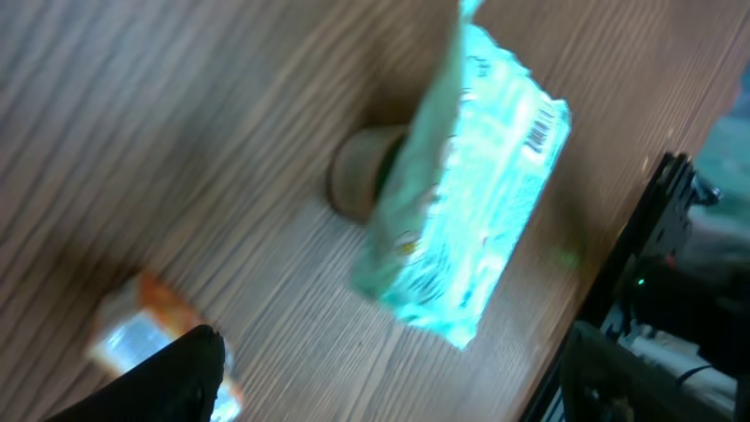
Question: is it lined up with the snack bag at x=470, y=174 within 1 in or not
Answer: Nope

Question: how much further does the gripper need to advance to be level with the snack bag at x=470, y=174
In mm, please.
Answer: 69 mm

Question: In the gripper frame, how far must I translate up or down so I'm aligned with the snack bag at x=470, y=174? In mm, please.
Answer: Up by 20 mm

